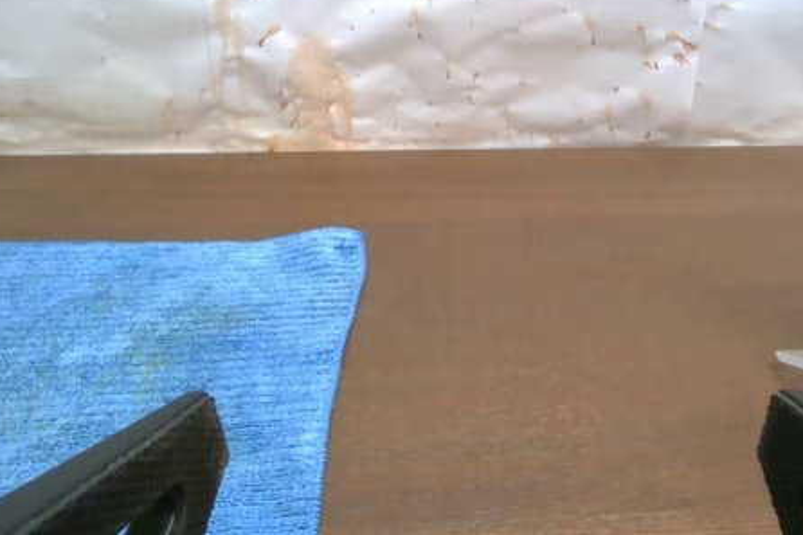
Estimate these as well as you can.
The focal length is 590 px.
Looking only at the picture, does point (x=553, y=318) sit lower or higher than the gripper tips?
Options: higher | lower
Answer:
higher
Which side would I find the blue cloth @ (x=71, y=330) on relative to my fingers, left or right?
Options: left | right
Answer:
left
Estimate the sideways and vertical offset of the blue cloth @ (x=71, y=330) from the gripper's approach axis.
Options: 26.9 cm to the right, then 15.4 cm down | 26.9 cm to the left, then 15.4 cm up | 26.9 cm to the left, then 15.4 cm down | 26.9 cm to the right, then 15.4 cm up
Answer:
26.9 cm to the left, then 15.4 cm down
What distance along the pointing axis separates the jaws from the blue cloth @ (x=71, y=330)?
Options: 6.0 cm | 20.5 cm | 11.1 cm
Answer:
20.5 cm
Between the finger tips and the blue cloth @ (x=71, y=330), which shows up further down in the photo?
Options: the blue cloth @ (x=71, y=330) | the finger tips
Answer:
the finger tips
